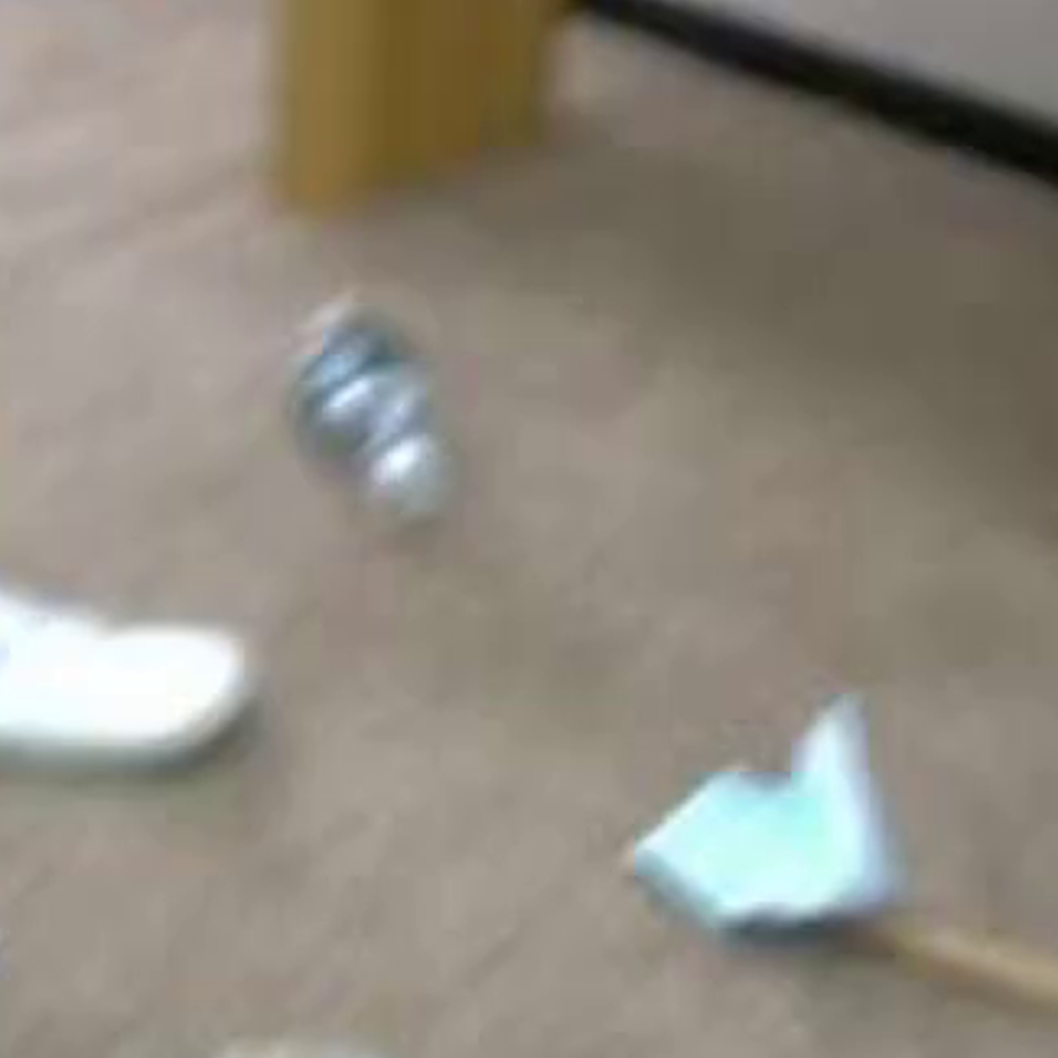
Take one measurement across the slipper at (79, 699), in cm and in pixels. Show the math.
Physical size ≈ 7.3 cm
Edge pixels: (65, 767), (96, 617)
Size in the image = sqrt((96 - 65)^2 + (767 - 617)^2) = 153 px
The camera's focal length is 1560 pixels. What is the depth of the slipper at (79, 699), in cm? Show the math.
Depth = focal length * physical size / size in the image = 1560 * 7.3 / 153 = 74.4 cm
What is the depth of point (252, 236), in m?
1.280
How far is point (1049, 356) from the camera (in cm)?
125.8
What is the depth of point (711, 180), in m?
1.485
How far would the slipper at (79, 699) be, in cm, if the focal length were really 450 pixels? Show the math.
Depth = focal length * physical size / size in the image = 450 * 7.3 / 153 = 21.5 cm
